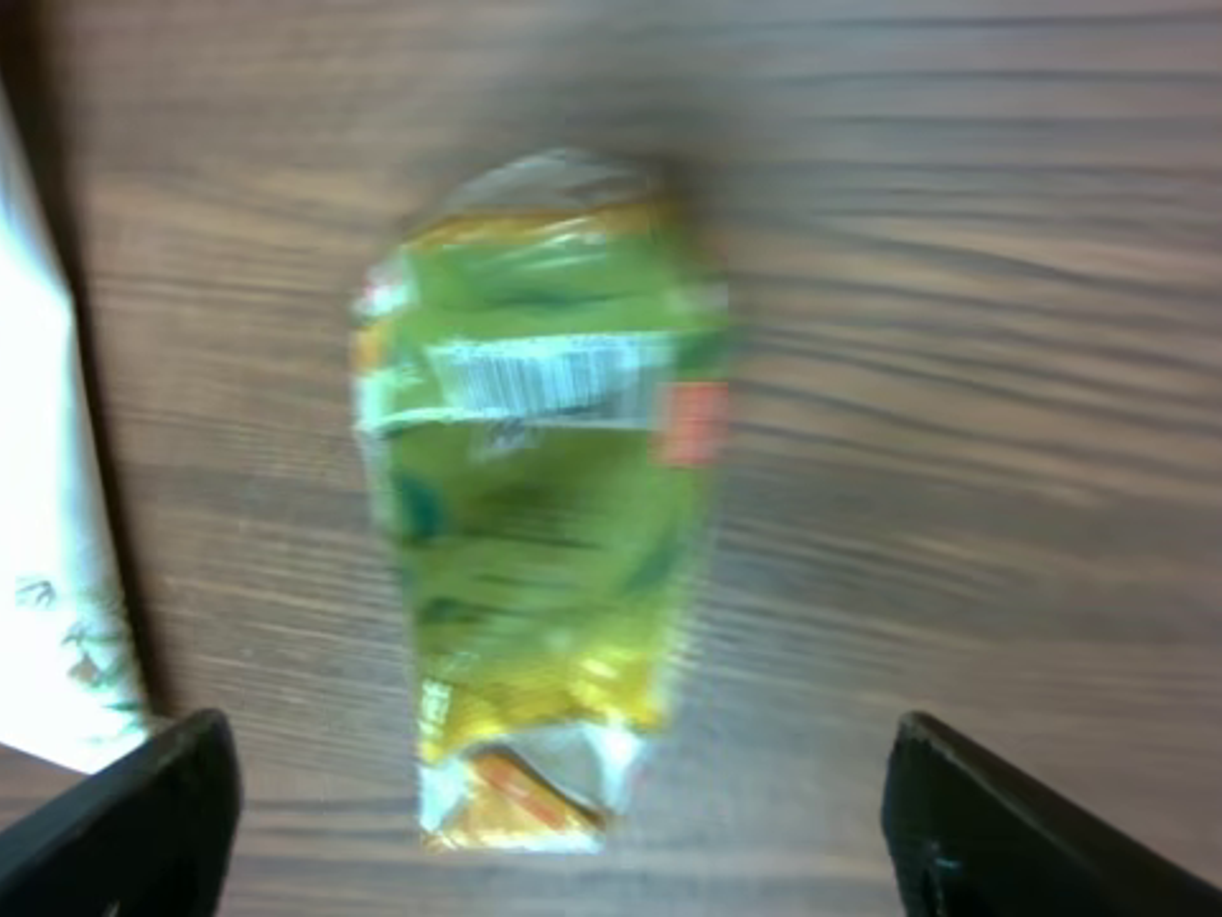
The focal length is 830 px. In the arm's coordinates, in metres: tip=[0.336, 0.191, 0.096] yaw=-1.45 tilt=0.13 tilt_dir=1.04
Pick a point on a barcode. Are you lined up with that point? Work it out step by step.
Barcode: at (561, 380)
Where the gripper would land: (593, 539)
Offset right in the image ~ -0.006 m
Offset up in the image ~ 0.029 m
Image right, in the arm's axes = (cos(yaw), sin(yaw)) = (cos(-1.45), sin(-1.45)) = (0.121, -0.993)
Image up, in the arm's axes = (-sin(yaw), cos(yaw)) = (0.993, 0.121)
Move = offset right * image right + offset up * image up = -0.006 * (0.121, -0.993) + 0.029 * (0.993, 0.121) = (0.028, 0.009) m
New position = tip + move = (0.336, 0.191) + (0.028, 0.009) = (0.364, 0.200) m
Distance to move = sqrt(0.028**2 + 0.009**2) = 0.029 m
Lined up (within 0.02 m)? 0.029 >= 0.02, so no
